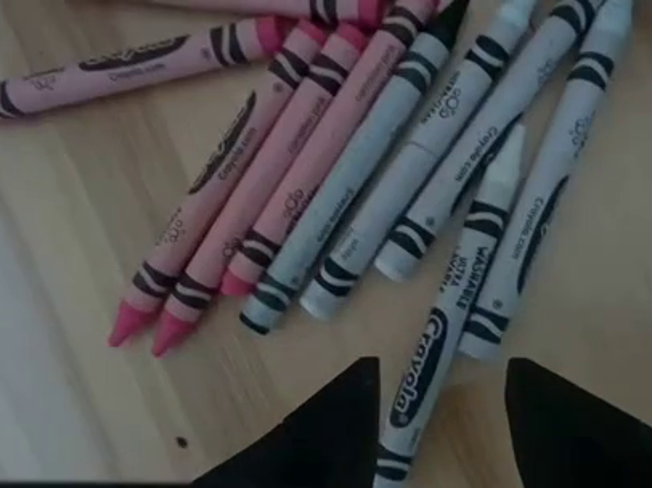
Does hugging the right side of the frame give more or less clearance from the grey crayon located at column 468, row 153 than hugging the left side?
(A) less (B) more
A
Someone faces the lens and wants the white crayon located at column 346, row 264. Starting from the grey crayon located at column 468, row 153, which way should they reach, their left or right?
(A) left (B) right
B
